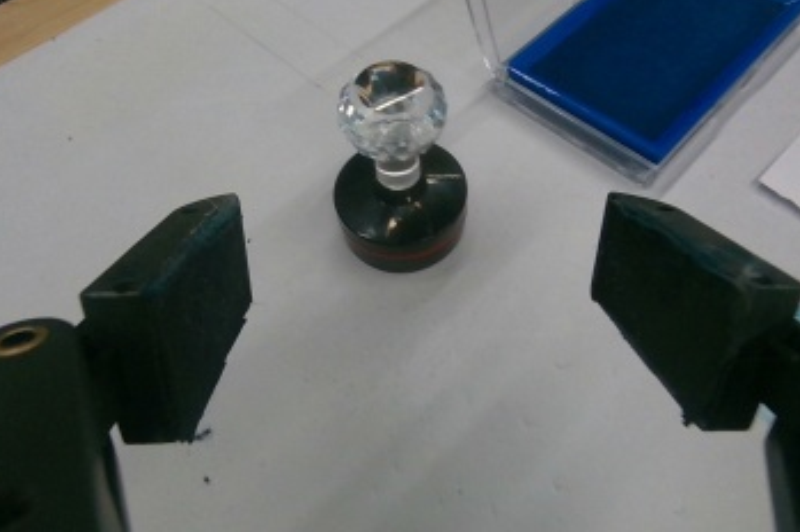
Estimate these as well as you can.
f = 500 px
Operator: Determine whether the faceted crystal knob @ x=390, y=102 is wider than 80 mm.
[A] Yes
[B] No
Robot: [B]
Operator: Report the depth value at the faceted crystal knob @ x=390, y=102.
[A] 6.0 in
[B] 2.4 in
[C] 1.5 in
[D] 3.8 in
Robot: [A]
